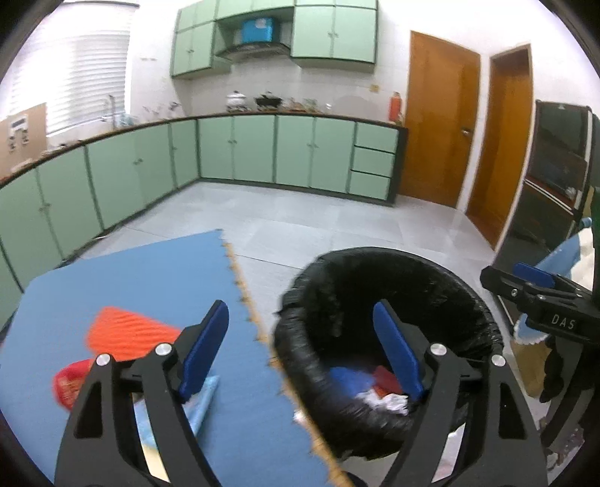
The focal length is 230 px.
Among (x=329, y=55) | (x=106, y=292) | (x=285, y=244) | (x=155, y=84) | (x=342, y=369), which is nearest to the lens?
(x=106, y=292)

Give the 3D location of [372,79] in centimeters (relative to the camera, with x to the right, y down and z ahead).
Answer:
(75.9, -178.3, 191.0)

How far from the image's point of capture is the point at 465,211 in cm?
221.3

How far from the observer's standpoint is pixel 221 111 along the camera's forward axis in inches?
96.67

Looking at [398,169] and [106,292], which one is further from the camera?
[398,169]

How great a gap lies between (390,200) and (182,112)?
9.007ft

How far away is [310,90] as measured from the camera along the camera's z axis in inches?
83.94

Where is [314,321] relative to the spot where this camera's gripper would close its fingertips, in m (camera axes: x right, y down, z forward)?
(0.018, 0.069, 0.173)

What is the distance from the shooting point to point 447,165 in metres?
2.159

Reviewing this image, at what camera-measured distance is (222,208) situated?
1816mm

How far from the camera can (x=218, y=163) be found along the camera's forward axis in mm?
2285

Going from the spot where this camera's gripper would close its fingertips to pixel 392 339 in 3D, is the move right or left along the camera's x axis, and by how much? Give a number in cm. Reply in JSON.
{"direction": "right", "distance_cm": 3.9}

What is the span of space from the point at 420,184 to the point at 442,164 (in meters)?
0.372

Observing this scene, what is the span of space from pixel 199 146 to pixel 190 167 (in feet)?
0.858

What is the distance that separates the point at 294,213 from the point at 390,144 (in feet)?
3.421

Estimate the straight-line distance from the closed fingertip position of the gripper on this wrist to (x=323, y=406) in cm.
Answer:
13.1

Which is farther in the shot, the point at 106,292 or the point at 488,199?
the point at 488,199

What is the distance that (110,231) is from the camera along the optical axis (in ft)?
4.468

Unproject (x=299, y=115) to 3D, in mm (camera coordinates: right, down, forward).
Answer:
(-21, -1170, 1847)

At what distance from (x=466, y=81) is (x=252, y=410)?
3.106 meters

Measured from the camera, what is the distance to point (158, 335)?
152 millimetres

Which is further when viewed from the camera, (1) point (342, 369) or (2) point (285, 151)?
(2) point (285, 151)

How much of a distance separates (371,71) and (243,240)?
2.105m

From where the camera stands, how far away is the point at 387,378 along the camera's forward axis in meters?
0.418

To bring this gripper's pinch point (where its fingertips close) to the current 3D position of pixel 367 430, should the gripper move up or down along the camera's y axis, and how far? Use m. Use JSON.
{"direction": "down", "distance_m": 0.136}

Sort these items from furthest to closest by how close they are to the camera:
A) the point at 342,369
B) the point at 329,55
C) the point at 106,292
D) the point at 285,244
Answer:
the point at 329,55 → the point at 285,244 → the point at 342,369 → the point at 106,292

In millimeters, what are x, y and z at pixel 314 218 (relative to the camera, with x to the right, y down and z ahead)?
(97, -205, 1743)
